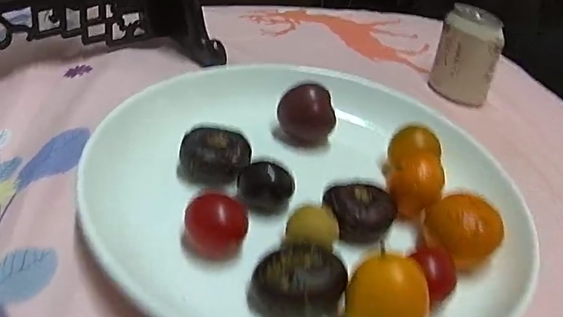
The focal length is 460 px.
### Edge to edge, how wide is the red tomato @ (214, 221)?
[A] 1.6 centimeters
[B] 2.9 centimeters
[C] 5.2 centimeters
[B] 2.9 centimeters

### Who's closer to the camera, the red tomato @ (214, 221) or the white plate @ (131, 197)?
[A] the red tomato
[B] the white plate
[A] the red tomato

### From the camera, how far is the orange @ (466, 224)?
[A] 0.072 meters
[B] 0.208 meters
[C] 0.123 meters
[B] 0.208 meters

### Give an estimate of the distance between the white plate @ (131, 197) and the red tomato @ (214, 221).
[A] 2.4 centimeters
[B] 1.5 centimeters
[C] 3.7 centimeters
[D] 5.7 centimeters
[D] 5.7 centimeters

